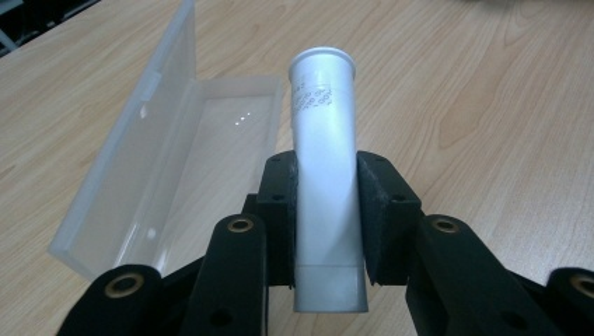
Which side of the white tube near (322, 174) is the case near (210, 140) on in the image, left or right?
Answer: left
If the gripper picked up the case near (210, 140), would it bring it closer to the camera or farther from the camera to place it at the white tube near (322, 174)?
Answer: closer
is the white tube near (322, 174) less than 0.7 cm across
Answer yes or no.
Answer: no
